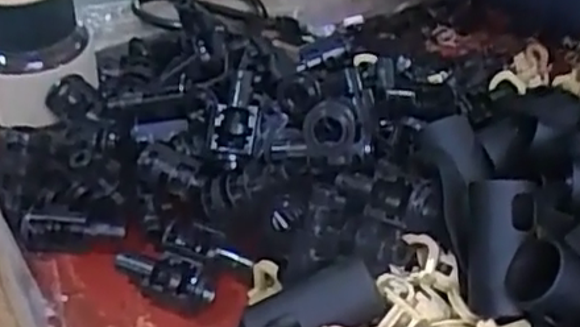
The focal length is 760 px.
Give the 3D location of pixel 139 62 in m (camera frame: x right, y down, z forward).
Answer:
(-0.104, -0.070, 0.534)

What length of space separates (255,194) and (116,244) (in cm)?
8.8

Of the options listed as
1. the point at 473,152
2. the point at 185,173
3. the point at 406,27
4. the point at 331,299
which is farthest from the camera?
the point at 406,27

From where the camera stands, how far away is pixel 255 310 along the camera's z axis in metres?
0.357

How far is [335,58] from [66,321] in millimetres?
221

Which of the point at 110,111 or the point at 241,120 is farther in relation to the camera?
the point at 110,111

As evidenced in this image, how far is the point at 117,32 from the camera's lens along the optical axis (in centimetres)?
59.2

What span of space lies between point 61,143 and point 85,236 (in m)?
0.068

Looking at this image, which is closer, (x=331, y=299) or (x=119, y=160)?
(x=331, y=299)

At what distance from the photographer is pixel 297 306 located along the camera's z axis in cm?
35.0

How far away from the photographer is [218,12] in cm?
59.7

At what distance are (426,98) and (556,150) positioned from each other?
10.4 centimetres

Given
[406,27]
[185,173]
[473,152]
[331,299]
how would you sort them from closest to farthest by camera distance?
[331,299] → [473,152] → [185,173] → [406,27]

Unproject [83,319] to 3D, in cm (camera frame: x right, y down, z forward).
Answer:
(-10.4, 7.9, 40.1)

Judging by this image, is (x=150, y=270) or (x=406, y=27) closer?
(x=150, y=270)

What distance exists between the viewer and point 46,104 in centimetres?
49.1

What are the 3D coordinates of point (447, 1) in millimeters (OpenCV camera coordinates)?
(142, -146, 673)

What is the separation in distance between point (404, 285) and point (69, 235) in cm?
19.2

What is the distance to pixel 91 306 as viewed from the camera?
0.407 metres

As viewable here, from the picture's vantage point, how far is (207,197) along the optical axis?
41.4cm

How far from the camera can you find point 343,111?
0.391 m

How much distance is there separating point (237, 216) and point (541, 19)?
0.424 metres

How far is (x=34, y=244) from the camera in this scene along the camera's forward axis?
43.7 cm
